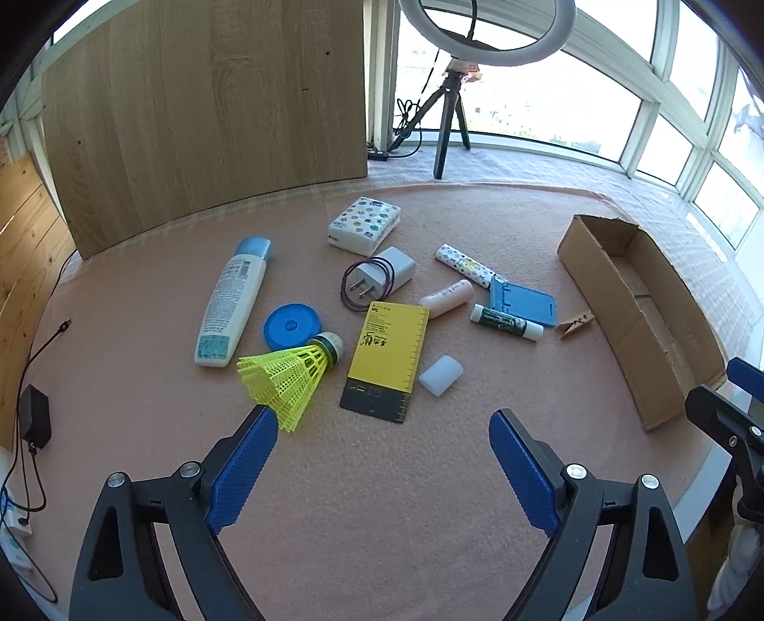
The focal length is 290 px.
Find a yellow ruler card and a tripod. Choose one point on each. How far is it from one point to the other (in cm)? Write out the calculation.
Yellow ruler card: at (386, 361), depth ≈ 22.5 cm
Tripod: at (449, 89), depth ≈ 36.0 cm
Gap in the image plane ≈ 43.1 cm
Depth gap = 36.0 - 22.5 = 13.5 cm
Total distance = √(gap in the image plane² + depth gap²) = √(43.1² + 13.5²) = 45.2 cm
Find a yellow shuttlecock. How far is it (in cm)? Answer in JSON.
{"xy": [282, 380], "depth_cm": 16.8}
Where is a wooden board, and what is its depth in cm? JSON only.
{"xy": [165, 147], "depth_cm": 27.6}
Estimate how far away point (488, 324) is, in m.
0.253
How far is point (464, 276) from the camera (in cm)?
29.5
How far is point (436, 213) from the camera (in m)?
0.361
